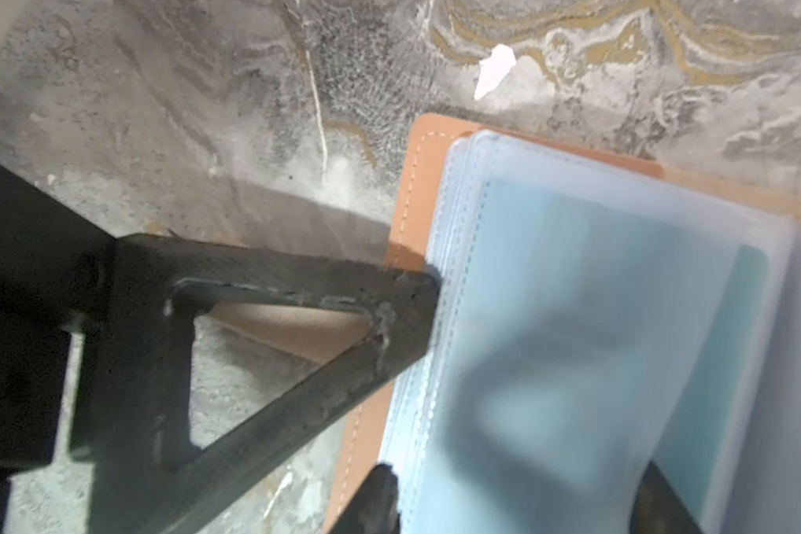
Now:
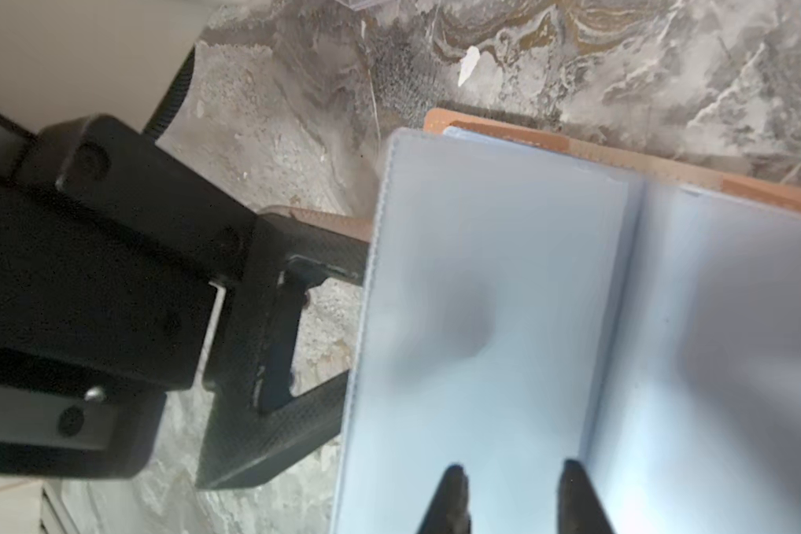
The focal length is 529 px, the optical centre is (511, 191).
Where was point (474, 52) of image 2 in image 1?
[506, 54]
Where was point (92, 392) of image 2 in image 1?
moved
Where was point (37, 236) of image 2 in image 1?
moved
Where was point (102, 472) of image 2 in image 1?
moved
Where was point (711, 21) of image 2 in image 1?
out of view
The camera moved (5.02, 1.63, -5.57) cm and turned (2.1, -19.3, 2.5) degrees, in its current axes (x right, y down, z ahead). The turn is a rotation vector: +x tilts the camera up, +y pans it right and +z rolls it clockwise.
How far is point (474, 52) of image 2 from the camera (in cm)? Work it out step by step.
Same point in image 1: (506, 54)
Lens distortion: small, but non-square pixels can throw off triangulation
Depth ~ 17.2 cm
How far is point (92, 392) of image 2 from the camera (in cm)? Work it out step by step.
Same point in image 1: it moved, so can't triangulate
Depth ~ 12.1 cm
